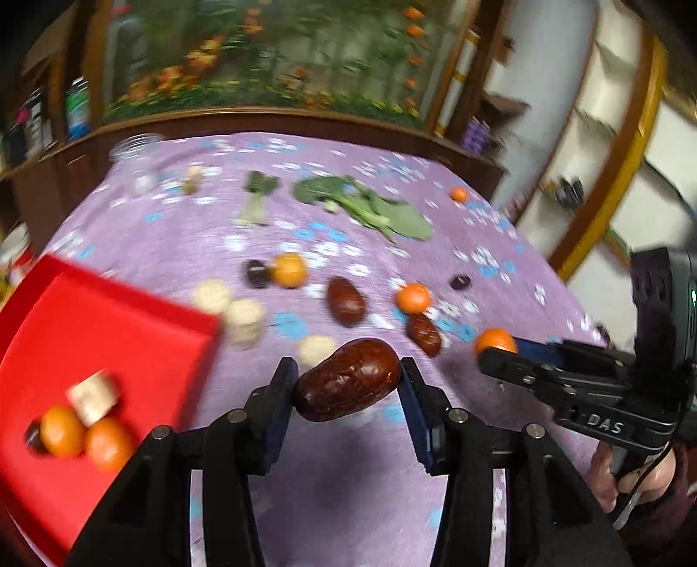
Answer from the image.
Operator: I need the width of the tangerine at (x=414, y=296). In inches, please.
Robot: Somewhere near 1.3 in.
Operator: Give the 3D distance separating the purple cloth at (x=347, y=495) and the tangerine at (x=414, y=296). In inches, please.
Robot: About 7.0 in.
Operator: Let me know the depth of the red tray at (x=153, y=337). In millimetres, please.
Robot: Estimated at 169 mm.
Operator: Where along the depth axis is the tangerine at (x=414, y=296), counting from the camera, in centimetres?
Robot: Roughly 24.3 cm.
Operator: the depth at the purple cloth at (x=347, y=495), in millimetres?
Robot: The purple cloth at (x=347, y=495) sits about 134 mm away.
